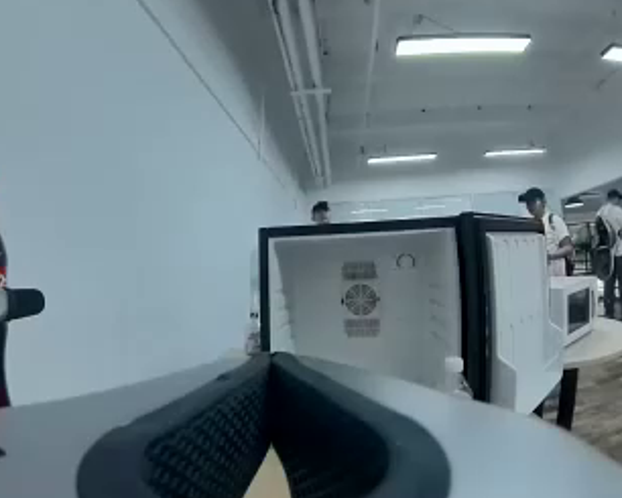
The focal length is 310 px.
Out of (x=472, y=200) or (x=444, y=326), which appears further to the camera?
(x=472, y=200)

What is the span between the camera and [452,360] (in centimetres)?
52.0

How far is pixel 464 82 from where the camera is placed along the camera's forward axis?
3.758 meters

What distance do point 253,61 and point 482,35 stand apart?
6.329ft

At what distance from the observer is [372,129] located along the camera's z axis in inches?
198.71

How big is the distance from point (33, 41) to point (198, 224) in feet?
3.384

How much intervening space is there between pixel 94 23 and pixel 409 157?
5.111 metres

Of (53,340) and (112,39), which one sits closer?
(53,340)

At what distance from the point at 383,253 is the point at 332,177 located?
476.6cm

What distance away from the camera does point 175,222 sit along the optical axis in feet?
3.901

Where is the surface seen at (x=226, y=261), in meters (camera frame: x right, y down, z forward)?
(-0.494, 0.079, 1.775)

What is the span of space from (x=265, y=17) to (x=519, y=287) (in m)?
2.837

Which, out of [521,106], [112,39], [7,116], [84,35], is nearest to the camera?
[7,116]

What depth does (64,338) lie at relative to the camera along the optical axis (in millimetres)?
624

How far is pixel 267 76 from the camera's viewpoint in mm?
2725

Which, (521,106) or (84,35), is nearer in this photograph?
(84,35)

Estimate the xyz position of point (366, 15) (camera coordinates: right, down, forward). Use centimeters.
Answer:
(62.2, -227.2, 250.9)

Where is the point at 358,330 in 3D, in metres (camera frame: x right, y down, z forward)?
(0.124, 0.211, 0.802)

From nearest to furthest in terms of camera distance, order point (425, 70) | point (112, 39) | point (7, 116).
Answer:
point (7, 116), point (112, 39), point (425, 70)

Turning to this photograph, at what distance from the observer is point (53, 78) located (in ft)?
1.718

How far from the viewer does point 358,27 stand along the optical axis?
2687 mm

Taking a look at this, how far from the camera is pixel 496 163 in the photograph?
5.034 metres

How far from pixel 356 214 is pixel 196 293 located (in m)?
4.170
